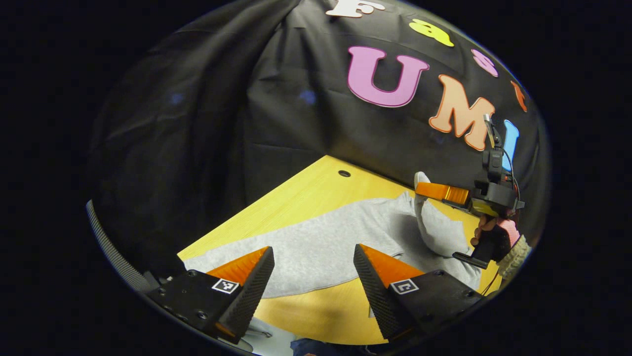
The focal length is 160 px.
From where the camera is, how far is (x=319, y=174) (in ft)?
1.784

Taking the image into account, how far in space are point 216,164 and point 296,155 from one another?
365 mm

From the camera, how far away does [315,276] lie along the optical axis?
0.723 feet

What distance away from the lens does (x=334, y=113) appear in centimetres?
61.5

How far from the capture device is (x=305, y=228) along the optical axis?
325mm

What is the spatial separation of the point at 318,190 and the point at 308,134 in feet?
1.145

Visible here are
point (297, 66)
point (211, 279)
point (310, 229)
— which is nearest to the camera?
point (211, 279)

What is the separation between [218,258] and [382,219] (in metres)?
0.410

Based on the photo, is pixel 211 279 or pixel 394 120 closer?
pixel 211 279

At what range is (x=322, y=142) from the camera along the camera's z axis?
693mm

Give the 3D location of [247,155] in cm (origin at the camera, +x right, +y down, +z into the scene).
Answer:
(-33.9, -14.1, 71.2)

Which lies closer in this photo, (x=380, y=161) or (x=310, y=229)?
(x=310, y=229)

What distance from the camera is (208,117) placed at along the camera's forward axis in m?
0.402

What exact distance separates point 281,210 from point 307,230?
3.24 inches

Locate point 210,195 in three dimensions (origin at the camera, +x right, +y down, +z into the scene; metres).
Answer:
(-0.436, 0.066, 0.544)

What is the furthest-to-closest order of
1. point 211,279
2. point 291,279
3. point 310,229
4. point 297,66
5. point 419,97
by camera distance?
1. point 297,66
2. point 419,97
3. point 310,229
4. point 291,279
5. point 211,279

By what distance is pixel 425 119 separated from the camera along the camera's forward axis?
0.463 meters

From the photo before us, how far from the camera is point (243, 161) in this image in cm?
73.0

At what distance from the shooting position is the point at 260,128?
647mm

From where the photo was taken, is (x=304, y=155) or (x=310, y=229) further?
(x=304, y=155)

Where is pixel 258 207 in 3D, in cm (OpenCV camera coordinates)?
(-13.5, 7.0, 34.6)

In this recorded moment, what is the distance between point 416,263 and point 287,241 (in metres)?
0.302

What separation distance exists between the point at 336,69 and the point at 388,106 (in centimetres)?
27.9
